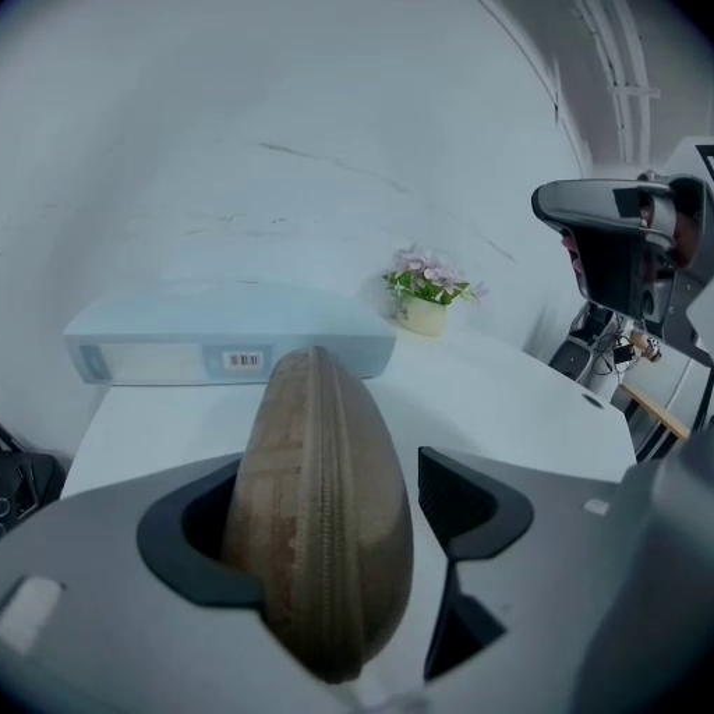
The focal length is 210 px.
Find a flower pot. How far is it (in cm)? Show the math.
Position in the image: (417, 315)
Edge pixels: (399, 311), (444, 322)
Size in pixels = √((444 - 399)² + (322 - 311)²) = 46 px
True size ≈ 10.7 cm
Distance from the camera = focal length · true size / size in pixels = 210 · 10.7 / 46 = 48.8 cm
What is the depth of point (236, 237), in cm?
31.2
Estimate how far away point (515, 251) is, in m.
0.670
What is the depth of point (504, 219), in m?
0.565
